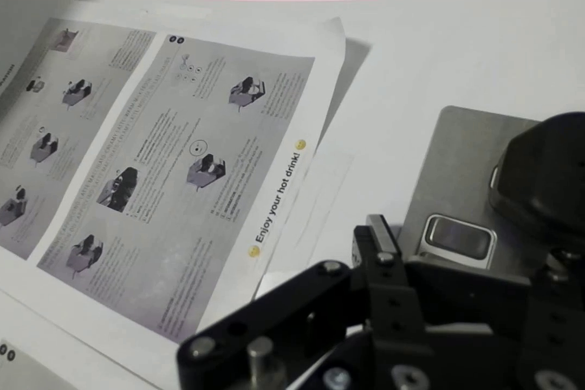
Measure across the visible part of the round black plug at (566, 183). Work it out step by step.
True span ≈ 5.3 cm
Edge pixels: (551, 245), (584, 112)
Span in the image = √((584 − 551)² + (245 − 112)²) = 137 px
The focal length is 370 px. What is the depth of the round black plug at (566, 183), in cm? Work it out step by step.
Depth = focal length × true span ÷ span in the image = 370 × 5.3 ÷ 137 = 14.3 cm
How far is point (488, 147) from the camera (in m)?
0.177
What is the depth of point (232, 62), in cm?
24.0
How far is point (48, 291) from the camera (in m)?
0.216
